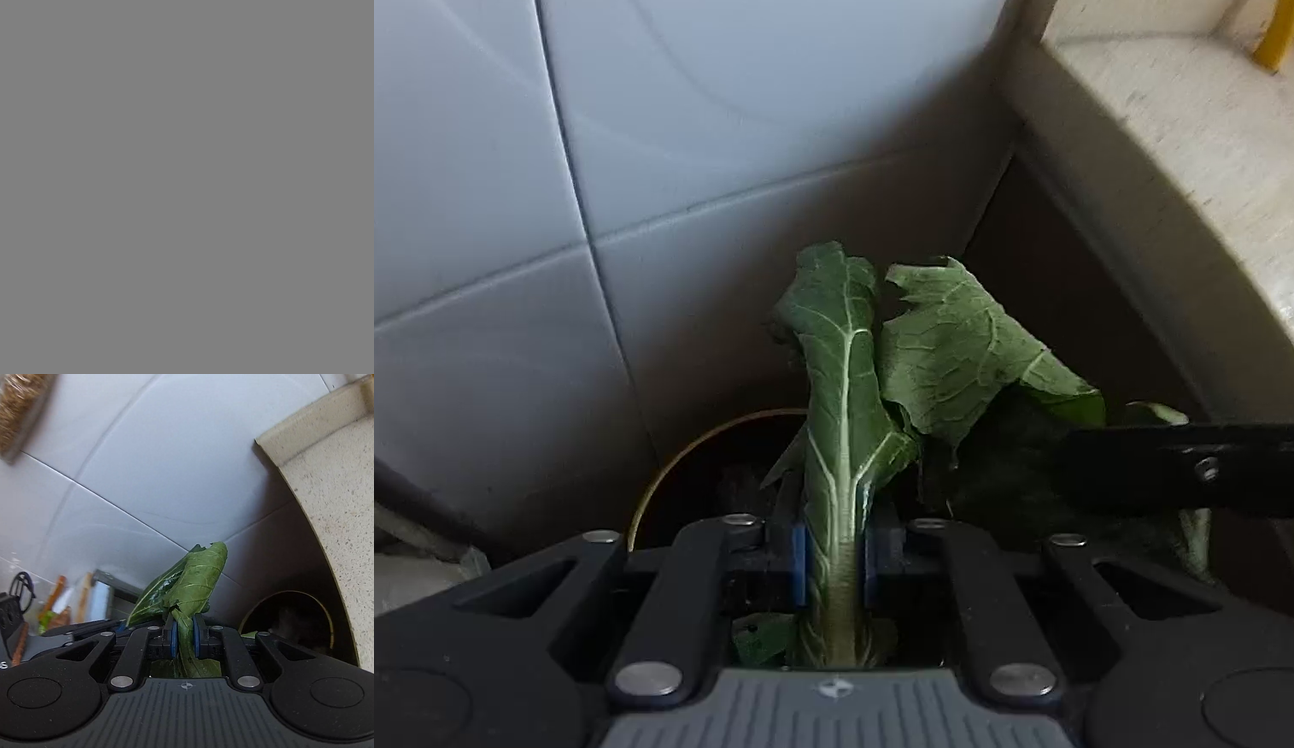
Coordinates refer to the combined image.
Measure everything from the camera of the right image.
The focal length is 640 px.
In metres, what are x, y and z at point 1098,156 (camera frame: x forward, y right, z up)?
(0.232, 0.107, 0.087)

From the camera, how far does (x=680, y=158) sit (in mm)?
230

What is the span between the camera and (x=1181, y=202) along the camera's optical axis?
20.2 centimetres

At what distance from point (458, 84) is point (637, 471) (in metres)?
0.319

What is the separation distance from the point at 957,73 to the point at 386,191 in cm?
23.6

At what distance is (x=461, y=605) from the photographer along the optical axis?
0.068m

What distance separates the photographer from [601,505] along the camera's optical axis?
448mm

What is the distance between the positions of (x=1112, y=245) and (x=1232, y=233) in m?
0.076

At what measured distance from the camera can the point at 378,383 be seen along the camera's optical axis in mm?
236

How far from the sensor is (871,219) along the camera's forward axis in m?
0.323

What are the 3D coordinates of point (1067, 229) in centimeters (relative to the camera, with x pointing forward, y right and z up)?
(29.6, 11.6, 7.1)

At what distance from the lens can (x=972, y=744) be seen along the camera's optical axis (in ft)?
0.172

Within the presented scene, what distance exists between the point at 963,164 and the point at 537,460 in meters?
0.301

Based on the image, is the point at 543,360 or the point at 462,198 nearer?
the point at 462,198

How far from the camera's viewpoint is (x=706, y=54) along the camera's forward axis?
195 millimetres

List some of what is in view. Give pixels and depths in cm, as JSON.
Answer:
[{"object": "dark round bin", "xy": [702, 484], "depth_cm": 41.0}, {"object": "speckled counter", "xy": [1282, 194], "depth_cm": 21.1}, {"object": "green leaf", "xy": [842, 382], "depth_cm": 13.2}]

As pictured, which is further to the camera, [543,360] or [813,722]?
[543,360]
